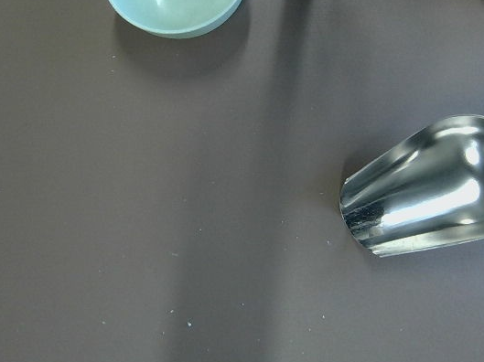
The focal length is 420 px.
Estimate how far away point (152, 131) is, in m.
0.41
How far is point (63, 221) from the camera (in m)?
0.40
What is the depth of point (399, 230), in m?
0.35
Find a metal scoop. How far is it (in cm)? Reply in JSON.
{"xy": [456, 185], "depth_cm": 33.3}
